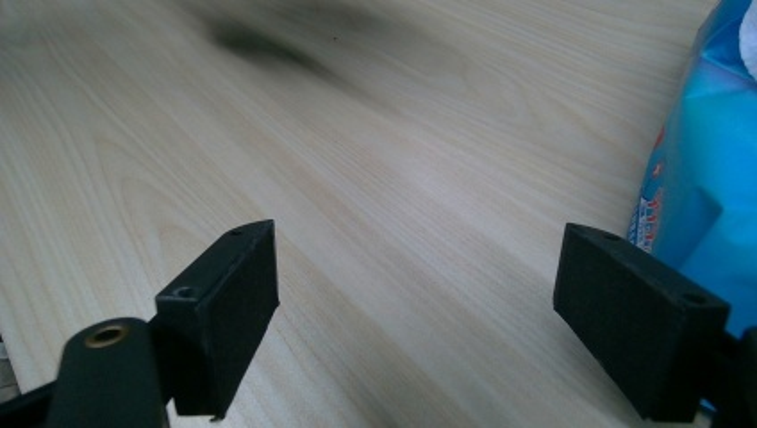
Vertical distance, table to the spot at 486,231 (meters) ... 0.00
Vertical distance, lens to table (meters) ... 0.14
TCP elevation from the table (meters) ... 0.04
